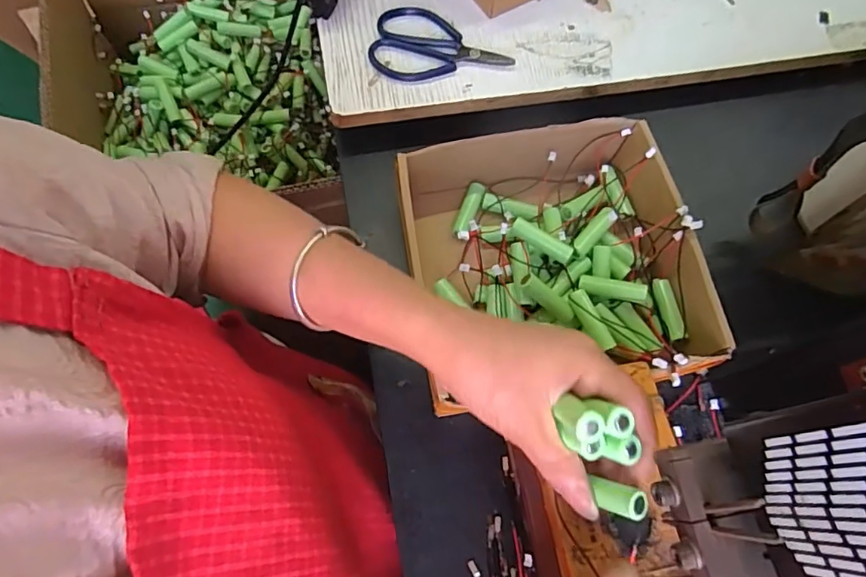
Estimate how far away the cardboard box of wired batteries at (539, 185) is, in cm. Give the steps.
Edges: (406, 253), (703, 253)
Physical size ≈ 22.7 cm
Size in pixels = 703 - 406 = 297 px
Focal length ≈ 550 px
Distance from the camera = focal length × physical size / size in pixels = 550 × 22.7 / 297 = 42.0 cm
